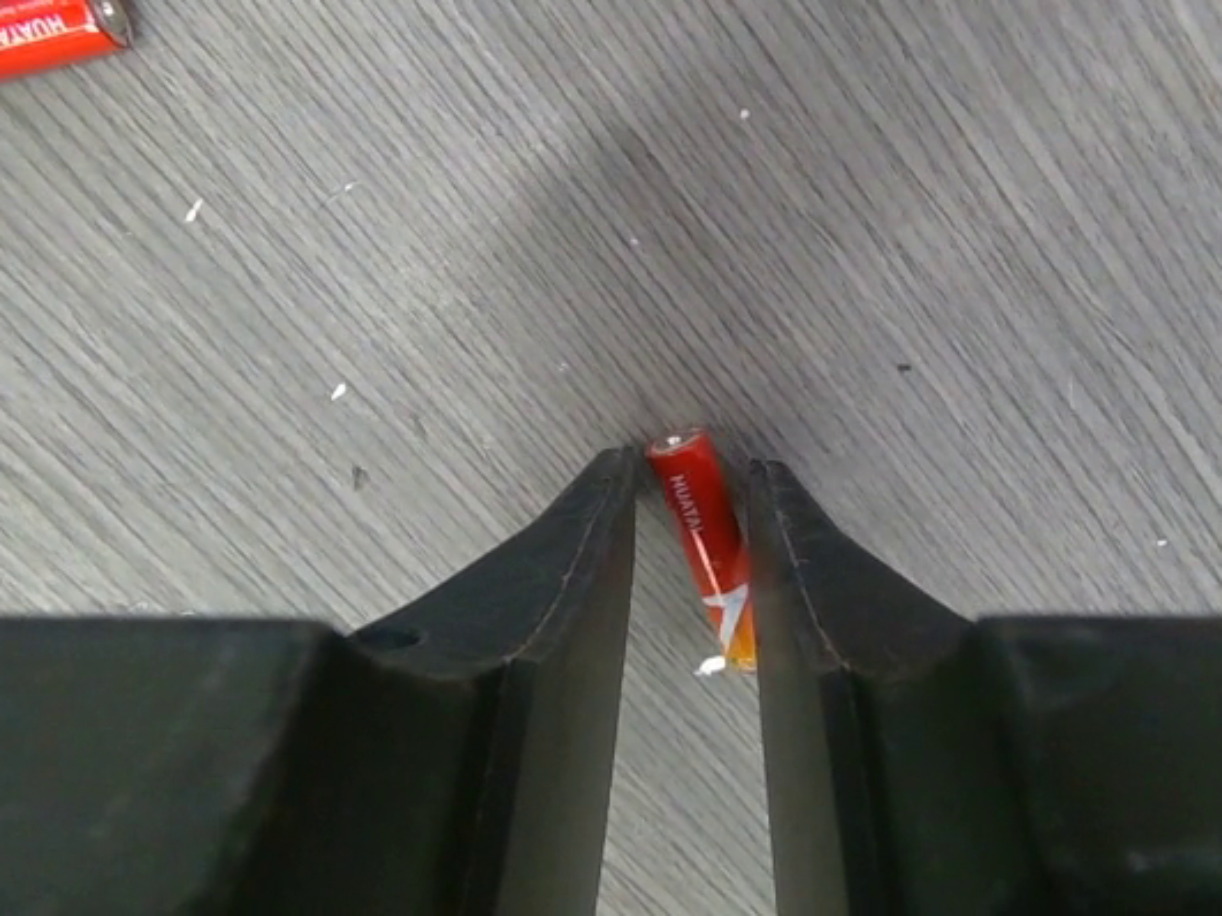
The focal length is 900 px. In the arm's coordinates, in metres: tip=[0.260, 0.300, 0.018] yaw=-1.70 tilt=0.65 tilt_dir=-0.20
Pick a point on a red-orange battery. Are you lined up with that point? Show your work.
Red-orange battery: at (70, 19)
Where the gripper would land if lowered straight down: (688, 471)
Error right in the image ≈ -0.084 m
Error up in the image ≈ 0.068 m
Image right, in the arm's axes = (cos(yaw), sin(yaw)) = (cos(-1.70), sin(-1.70)) = (-0.129, -0.992)
Image up, in the arm's axes = (-sin(yaw), cos(yaw)) = (0.992, -0.129)
Move = error right × image right + error up × image up = -0.084 × (-0.129, -0.992) + 0.068 × (0.992, -0.129) = (0.078, 0.075) m
Target = tip + move = (0.260, 0.300) + (0.078, 0.075) = (0.338, 0.375) m
Length of the move = √(0.078² + 0.075²) = 0.108 m
Lined up (within 0.02 m)? 0.108 ≥ 0.02, so no
